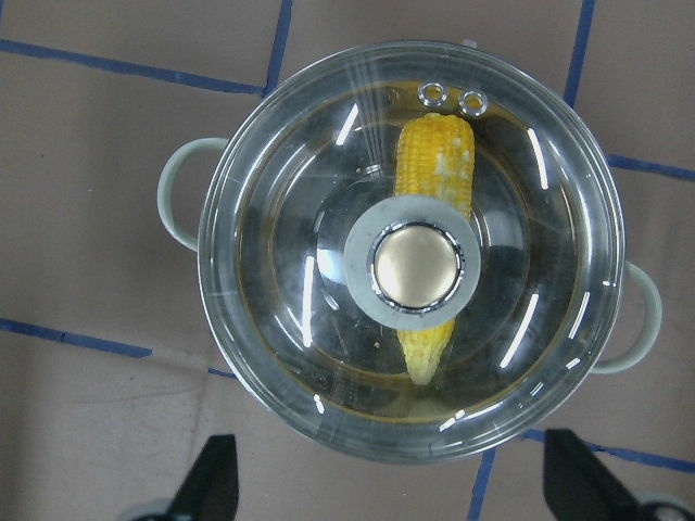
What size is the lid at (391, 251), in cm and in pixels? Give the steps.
Actual span ≈ 24.2 cm
Edges: (199, 251), (622, 251)
Apparent span = 622 - 199 = 423 px
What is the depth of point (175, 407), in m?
0.435
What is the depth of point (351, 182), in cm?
37.7
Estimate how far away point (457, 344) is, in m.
0.370
